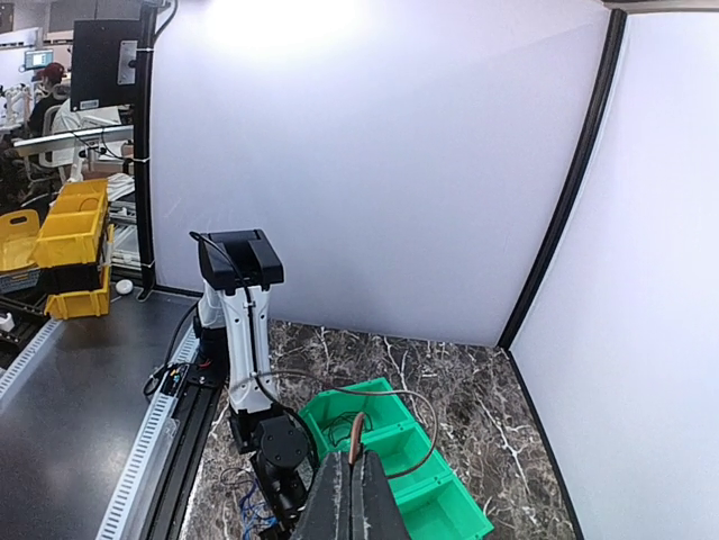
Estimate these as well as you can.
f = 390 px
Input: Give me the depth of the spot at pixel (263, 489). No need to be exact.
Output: Depth: 45 centimetres.
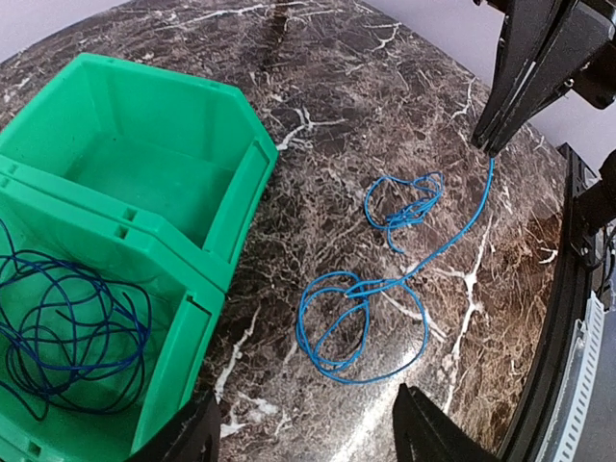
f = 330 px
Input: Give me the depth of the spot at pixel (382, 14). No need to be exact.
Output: Depth: 52 centimetres.
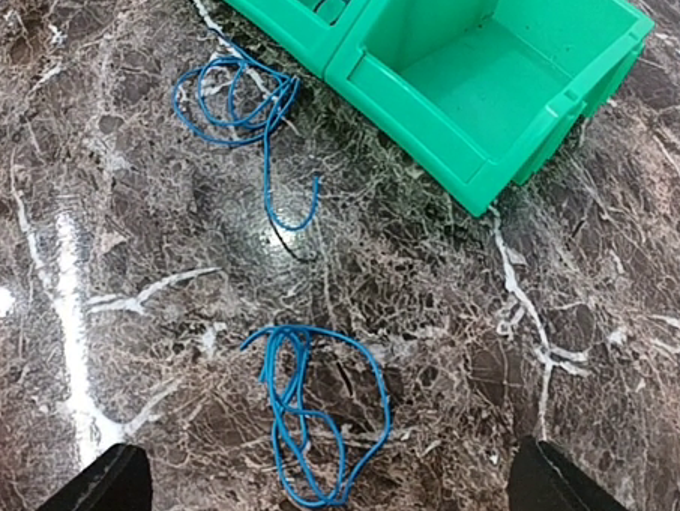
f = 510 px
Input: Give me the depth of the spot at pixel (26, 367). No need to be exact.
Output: Depth: 22 centimetres.
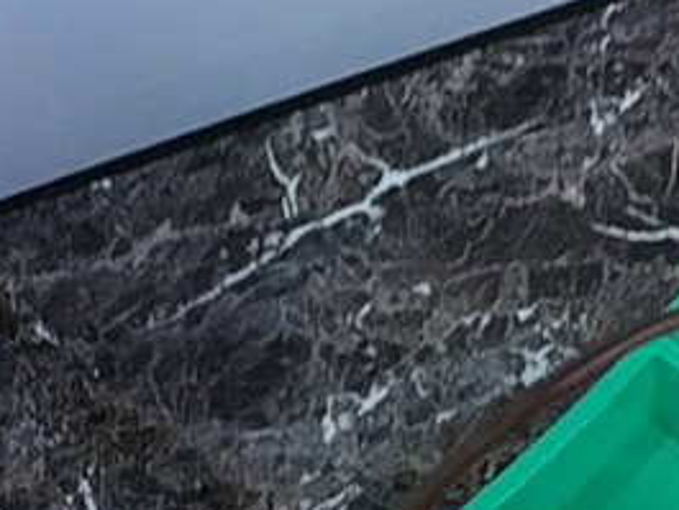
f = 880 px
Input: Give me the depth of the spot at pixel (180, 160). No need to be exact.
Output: Depth: 62 centimetres.
